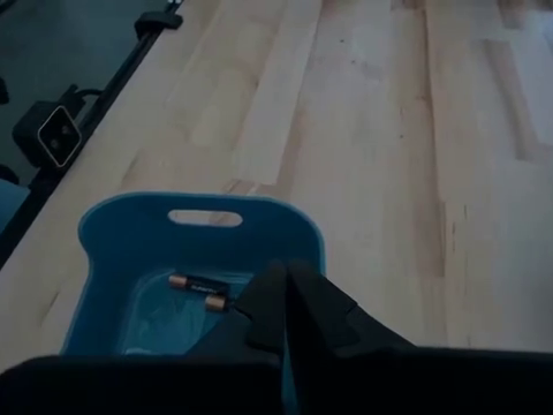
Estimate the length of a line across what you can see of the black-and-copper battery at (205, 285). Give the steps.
True size ~ 4.4 cm
Opposite edges: (170, 278), (228, 290)
Apparent size = sqrt((228 - 170)**2 + (290 - 278)**2) = 59 px
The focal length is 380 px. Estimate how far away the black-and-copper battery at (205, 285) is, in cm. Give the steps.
Depth = focal length * true size / apparent size = 380 * 4.4 / 59 = 28.3 cm
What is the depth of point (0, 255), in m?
0.301
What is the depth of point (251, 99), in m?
0.405
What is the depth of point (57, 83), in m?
1.655
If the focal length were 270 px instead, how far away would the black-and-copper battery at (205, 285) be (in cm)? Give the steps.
Depth = focal length * true size / apparent size = 270 * 4.4 / 59 = 20.1 cm
